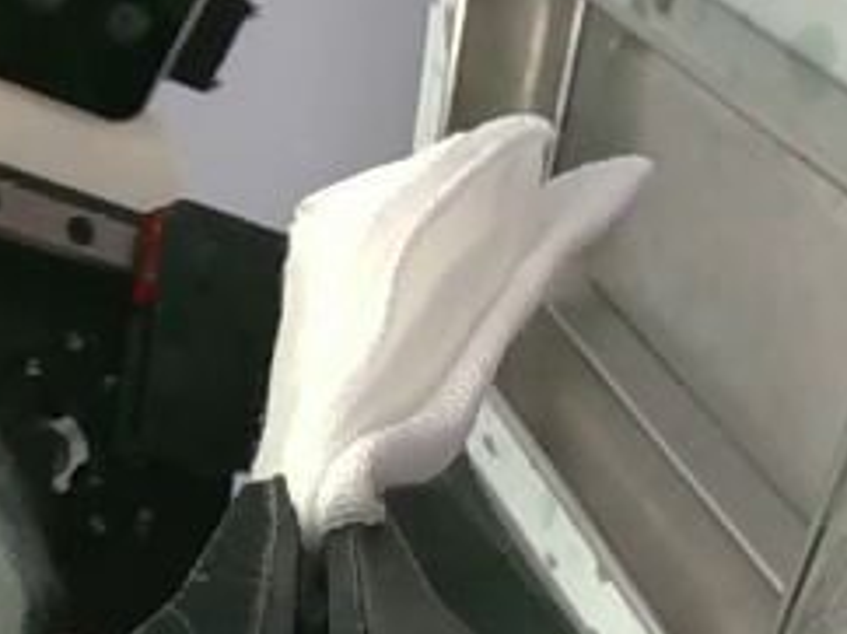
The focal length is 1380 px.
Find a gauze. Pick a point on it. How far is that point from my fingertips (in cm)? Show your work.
Where the fingertips would meet: at (315, 517), depth ≈ 14.9 cm
Gauze: at (414, 313), depth ≈ 13.2 cm
Forward = object depth - fingertip depth = 13.2 - 14.9 = -1.7 cm
Right of the fingertips ≈ 1.0 cm
Down from the fingertips ≈ -2.1 cm
Total distance = sqrt(forward^2 + right^2 + down^2) = sqrt((-1.7)^2 + 1.0^2 + (-2.1)^2) = 2.9 cm
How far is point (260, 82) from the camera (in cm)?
66.3
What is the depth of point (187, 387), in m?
0.26
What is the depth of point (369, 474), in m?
0.12
